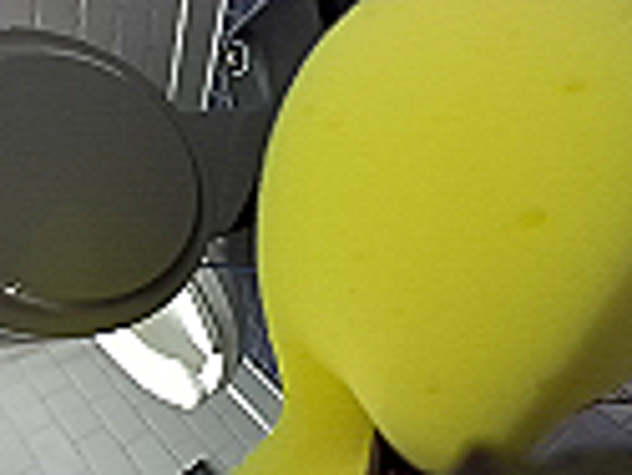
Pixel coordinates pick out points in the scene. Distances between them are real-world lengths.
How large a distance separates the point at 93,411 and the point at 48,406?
0.375 ft

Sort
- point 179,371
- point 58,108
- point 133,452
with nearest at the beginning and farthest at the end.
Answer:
point 58,108 < point 179,371 < point 133,452

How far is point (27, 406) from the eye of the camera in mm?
1194

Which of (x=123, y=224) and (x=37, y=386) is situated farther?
(x=37, y=386)

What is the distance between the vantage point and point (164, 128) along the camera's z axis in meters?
0.226

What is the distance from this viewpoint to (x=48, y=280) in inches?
7.08

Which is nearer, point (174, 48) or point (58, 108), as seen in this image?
point (58, 108)

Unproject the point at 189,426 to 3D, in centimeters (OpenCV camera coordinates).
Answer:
(-34.3, 51.8, 121.9)

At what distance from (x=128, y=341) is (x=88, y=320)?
0.797 m

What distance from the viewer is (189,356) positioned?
0.850 m

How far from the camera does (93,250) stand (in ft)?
0.636

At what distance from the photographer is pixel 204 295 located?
748mm

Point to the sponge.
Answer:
[498,219]

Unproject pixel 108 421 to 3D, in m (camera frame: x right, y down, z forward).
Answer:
(-0.550, 0.493, 1.202)

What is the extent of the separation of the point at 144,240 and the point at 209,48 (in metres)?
1.114

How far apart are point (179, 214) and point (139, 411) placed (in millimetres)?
1196

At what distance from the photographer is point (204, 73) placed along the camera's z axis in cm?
122.5

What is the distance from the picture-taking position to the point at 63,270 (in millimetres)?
184
